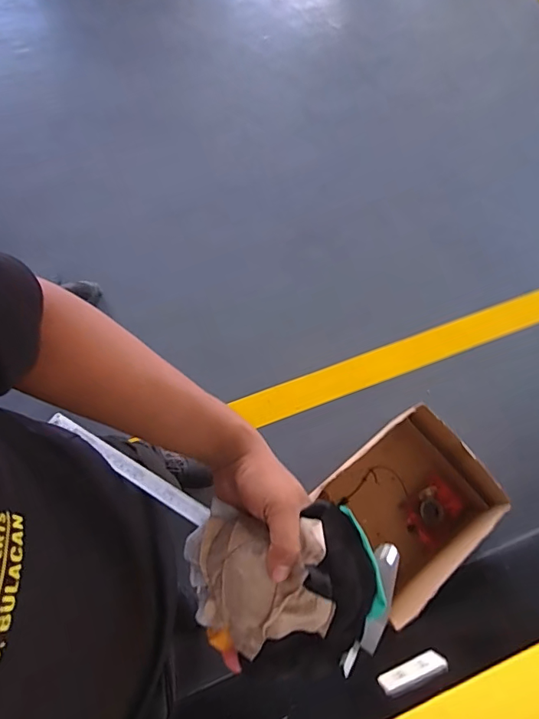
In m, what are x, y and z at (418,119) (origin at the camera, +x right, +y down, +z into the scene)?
(0.594, -0.958, 1.868)

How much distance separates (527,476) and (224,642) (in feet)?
4.564

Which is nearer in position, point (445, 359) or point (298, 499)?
point (298, 499)

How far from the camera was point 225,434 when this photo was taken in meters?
0.410

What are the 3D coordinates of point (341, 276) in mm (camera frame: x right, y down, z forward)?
(296, -340, 1917)

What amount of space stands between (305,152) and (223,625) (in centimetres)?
182.2

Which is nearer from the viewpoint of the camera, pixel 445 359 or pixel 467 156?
pixel 445 359

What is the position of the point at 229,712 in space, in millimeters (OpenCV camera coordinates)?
(-85, 742, 985)

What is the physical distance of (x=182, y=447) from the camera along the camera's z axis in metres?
0.416

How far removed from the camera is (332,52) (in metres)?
1.948

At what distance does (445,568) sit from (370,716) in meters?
0.466

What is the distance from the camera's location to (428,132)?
1868 millimetres

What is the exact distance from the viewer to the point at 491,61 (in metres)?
2.005

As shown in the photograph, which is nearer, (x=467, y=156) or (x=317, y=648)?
(x=317, y=648)

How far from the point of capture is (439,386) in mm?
1593

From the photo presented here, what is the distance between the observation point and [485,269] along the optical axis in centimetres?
173.9

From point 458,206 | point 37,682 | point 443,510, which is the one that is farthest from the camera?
point 458,206

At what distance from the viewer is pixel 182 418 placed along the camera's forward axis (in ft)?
1.326

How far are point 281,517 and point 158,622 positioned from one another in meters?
0.186

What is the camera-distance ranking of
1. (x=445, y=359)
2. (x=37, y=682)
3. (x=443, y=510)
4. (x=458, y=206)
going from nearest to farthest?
(x=37, y=682) < (x=443, y=510) < (x=445, y=359) < (x=458, y=206)

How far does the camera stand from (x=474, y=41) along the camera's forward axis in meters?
2.023

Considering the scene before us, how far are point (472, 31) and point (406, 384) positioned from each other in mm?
1604

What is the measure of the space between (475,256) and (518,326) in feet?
0.994
